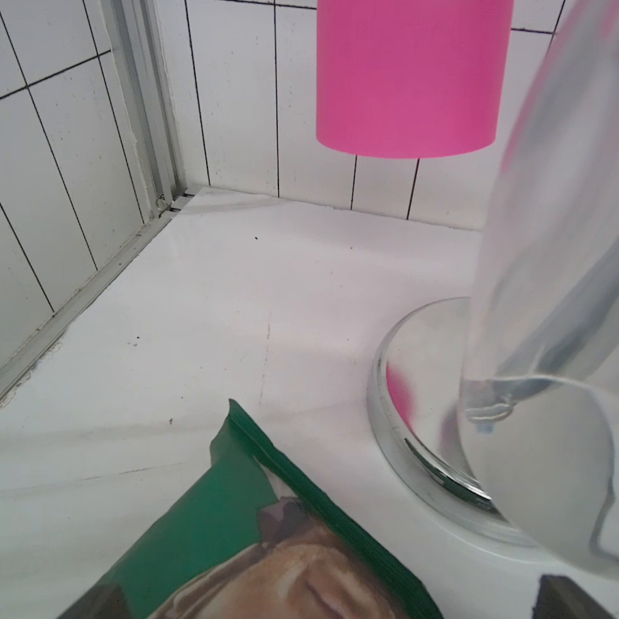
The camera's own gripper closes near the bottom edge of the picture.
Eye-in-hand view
The green crisp bag at pixel (278, 568) is at a depth of 5.1 in.
For the fingers to line up with the green crisp bag at pixel (278, 568), the hand should shift 0.4 in left.
